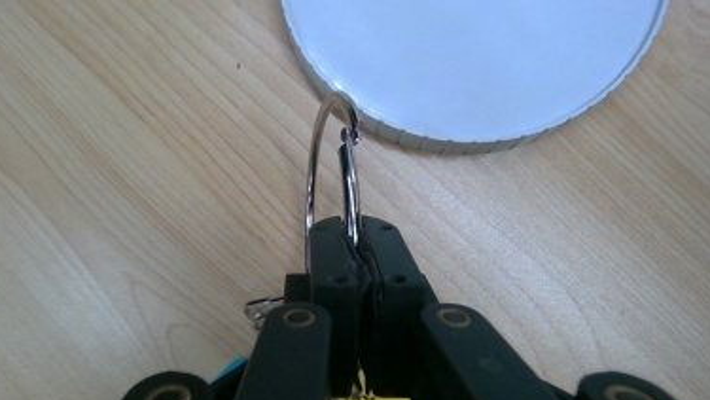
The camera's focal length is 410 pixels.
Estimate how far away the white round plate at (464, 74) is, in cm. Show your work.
Real span ≈ 13.3 cm
Opposite edges: (309, 76), (623, 76)
Span in the image = 623 - 309 = 314 px
Depth = focal length * real span / span in the image = 410 * 13.3 / 314 = 17.4 cm
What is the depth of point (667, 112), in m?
0.181
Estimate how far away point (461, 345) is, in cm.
6.5
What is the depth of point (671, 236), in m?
0.176
